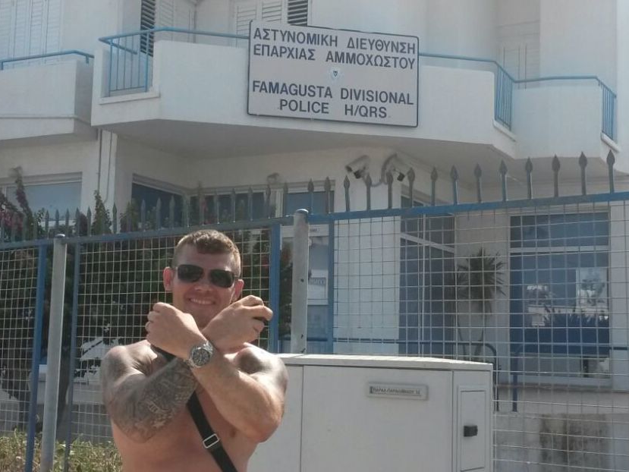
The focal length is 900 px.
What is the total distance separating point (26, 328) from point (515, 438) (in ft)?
13.9

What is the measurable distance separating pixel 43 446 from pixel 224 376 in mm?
4567

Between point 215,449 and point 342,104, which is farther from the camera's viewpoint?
point 342,104

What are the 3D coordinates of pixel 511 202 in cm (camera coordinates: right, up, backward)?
(105, 18, -480)

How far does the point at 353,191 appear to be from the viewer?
1315cm

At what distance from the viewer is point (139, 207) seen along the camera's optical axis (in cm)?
1290

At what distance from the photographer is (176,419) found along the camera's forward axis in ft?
8.57

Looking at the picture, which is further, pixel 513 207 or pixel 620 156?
pixel 620 156

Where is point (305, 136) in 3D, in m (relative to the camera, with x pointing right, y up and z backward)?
(-0.13, 1.40, -12.66)

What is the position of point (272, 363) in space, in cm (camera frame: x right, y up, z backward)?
(-14, -41, -288)

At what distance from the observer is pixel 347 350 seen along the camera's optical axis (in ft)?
20.3

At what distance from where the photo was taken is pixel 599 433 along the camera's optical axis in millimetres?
5251

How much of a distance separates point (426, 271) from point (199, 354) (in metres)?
3.55

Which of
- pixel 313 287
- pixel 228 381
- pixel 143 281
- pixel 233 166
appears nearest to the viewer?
pixel 228 381

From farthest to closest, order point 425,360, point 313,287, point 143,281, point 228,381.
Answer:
point 313,287 > point 143,281 > point 425,360 > point 228,381

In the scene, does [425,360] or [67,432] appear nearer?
[425,360]

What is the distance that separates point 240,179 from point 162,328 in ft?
37.7

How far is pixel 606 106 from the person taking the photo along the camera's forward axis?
1394cm

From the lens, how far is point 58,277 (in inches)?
261

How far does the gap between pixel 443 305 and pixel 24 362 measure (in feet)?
13.0

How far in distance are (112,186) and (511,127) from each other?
19.9 feet

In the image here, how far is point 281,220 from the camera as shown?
5526mm

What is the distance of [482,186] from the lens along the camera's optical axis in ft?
49.2
